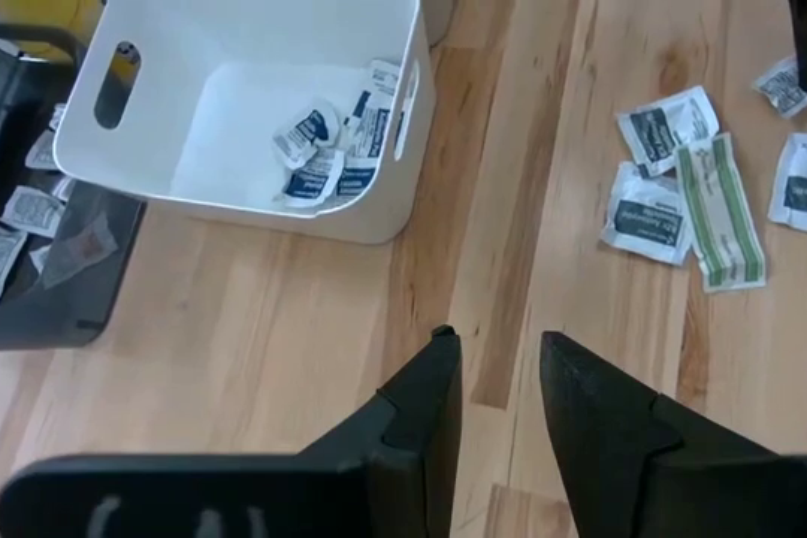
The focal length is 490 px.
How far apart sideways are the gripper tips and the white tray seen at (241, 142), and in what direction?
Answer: left: 6.4 inches
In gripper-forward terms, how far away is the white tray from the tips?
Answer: 9.9 inches
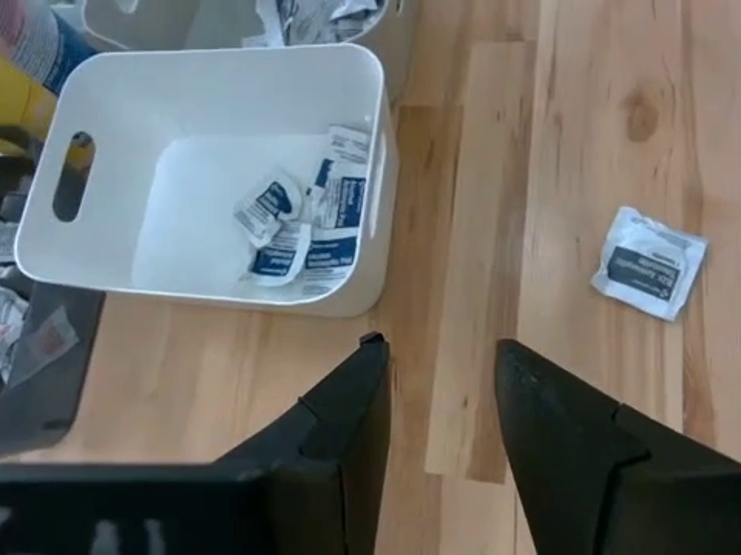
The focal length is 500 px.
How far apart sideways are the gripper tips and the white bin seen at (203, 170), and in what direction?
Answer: left: 6.0 inches
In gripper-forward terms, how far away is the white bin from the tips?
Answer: 10.2 inches
